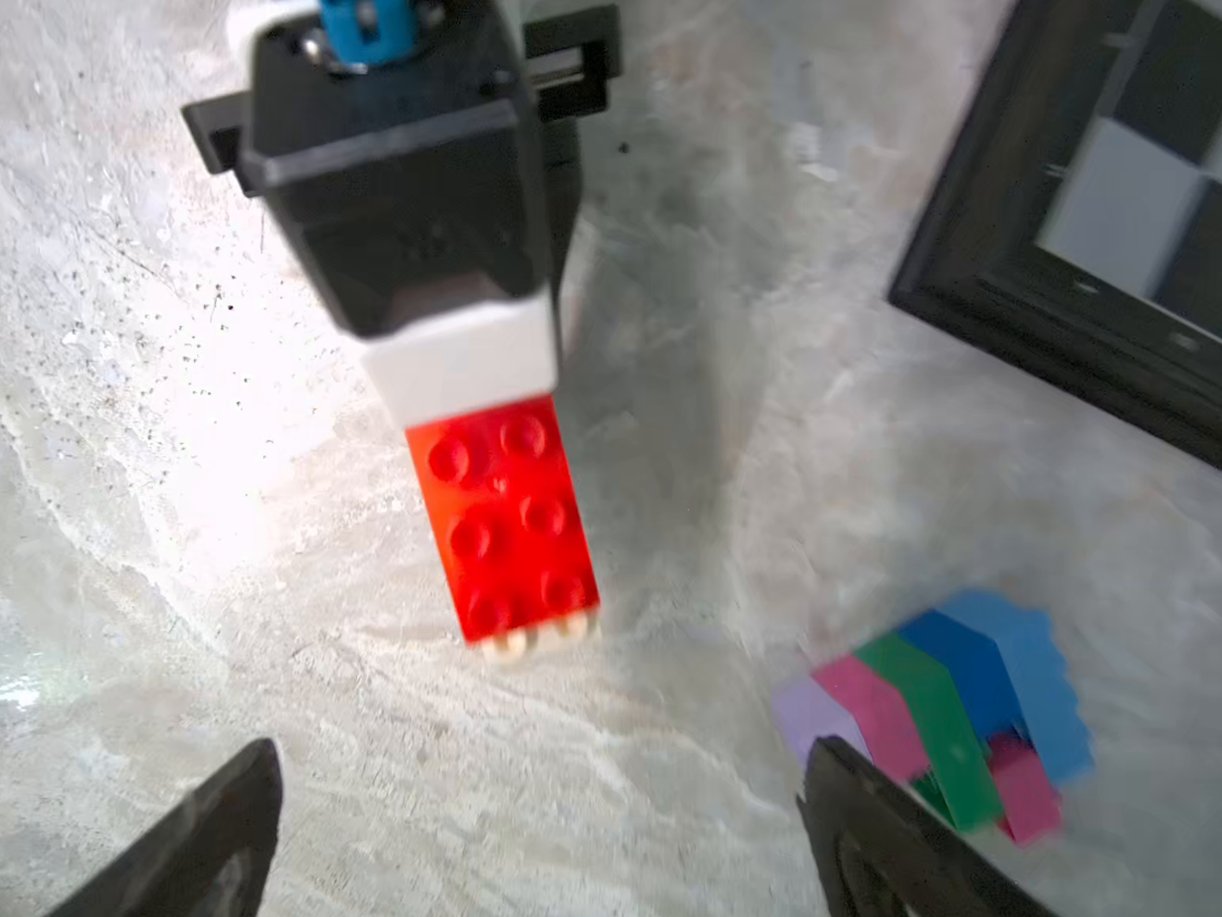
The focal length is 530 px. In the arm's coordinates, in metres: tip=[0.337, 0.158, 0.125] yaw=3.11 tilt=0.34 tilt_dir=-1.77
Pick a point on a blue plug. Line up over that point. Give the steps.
Blue plug: at (364, 28)
Going straight down, the gripper lands at: (526, 641)
Offset right in the picture ≈ -0.023 m
Offset up in the picture ≈ 0.103 m
Picture right, in the arm's axes = (cos(yaw), sin(yaw)) = (cos(3.11), sin(3.11)) = (-1.000, 0.032)
Picture up, in the arm's axes = (-sin(yaw), cos(yaw)) = (-0.032, -1.000)
Move = offset right × picture right + offset up × picture up = -0.023 × (-1.000, 0.032) + 0.103 × (-0.032, -1.000) = (0.020, -0.104) m
Target = tip + move = (0.337, 0.158) + (0.020, -0.104) = (0.357, 0.054) m
Distance to move = √(0.020² + (-0.104)²) = 0.106 m
Lined up to begin with (within 0.02 m)? 0.106 ≥ 0.02, so no
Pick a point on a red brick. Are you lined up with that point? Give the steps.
Red brick: at (512, 529)
Going straight down, the gripper lands at: (526, 641)
Offset right in the picture ≈ -0.004 m
Offset up in the picture ≈ 0.028 m
Picture right, in the arm's axes = (cos(yaw), sin(yaw)) = (cos(3.11), sin(3.11)) = (-1.000, 0.032)
Picture up, in the arm's axes = (-sin(yaw), cos(yaw)) = (-0.032, -1.000)
Move = offset right × picture right + offset up × picture up = -0.004 × (-1.000, 0.032) + 0.028 × (-0.032, -1.000) = (0.003, -0.028) m
Target = tip + move = (0.337, 0.158) + (0.003, -0.028) = (0.340, 0.130) m
Distance to move = √(0.003² + (-0.028)²) = 0.028 m
Lined up (within 0.02 m)? 0.028 ≥ 0.02, so no
